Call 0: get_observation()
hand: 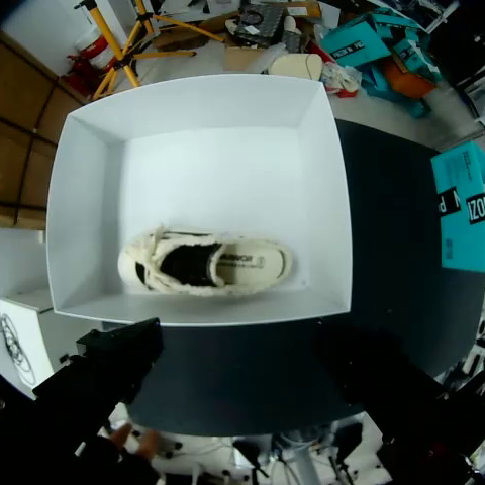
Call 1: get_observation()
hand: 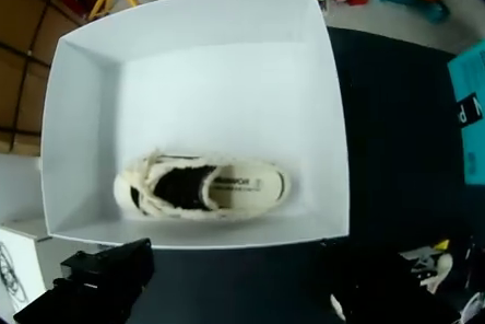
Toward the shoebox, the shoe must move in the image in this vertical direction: up.
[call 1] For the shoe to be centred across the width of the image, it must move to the right.
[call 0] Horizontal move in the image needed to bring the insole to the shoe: left.
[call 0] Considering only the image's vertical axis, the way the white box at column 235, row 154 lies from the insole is up.
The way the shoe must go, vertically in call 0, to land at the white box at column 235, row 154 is up.
